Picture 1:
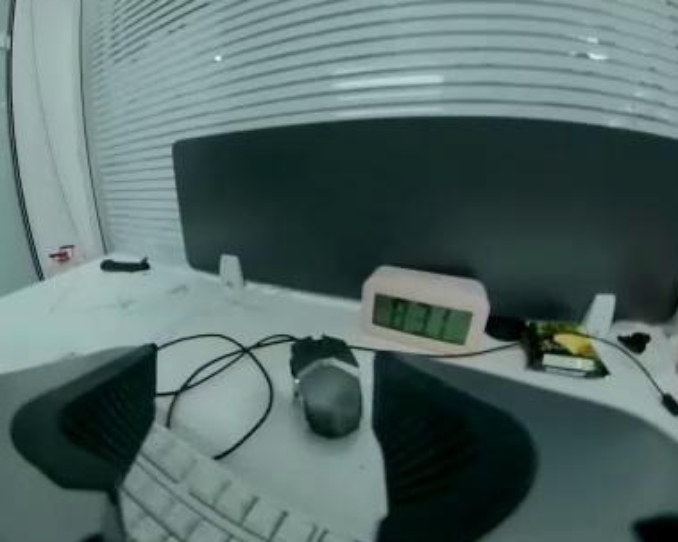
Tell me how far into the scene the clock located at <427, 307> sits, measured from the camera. 30.6 centimetres
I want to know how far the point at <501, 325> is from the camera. 34.3 centimetres
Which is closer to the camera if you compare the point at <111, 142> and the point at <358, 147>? the point at <358, 147>
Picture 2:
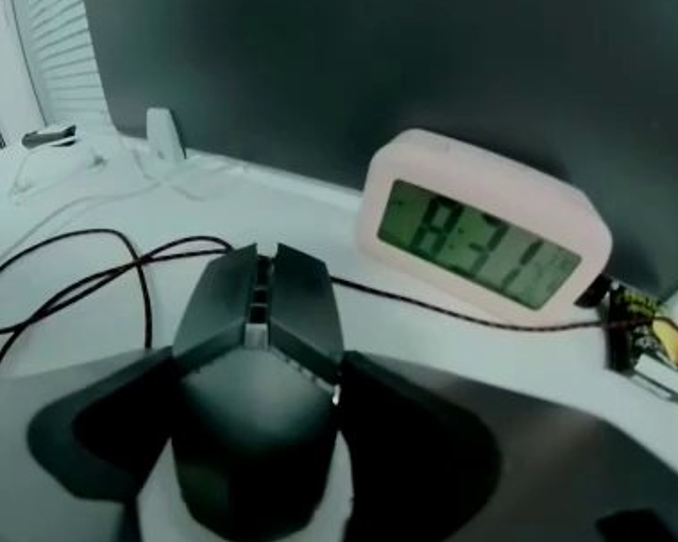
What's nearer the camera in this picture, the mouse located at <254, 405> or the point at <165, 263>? the mouse located at <254, 405>
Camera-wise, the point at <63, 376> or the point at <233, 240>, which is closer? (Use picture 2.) the point at <63, 376>
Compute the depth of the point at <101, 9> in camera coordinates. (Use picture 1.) 29.3 centimetres
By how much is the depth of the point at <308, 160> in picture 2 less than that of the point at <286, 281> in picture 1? 20.5 centimetres
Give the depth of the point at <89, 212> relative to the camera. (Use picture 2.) 16.1 centimetres
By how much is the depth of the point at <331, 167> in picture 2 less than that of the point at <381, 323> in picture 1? 13.4 centimetres
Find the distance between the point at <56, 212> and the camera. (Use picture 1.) 102.3 centimetres
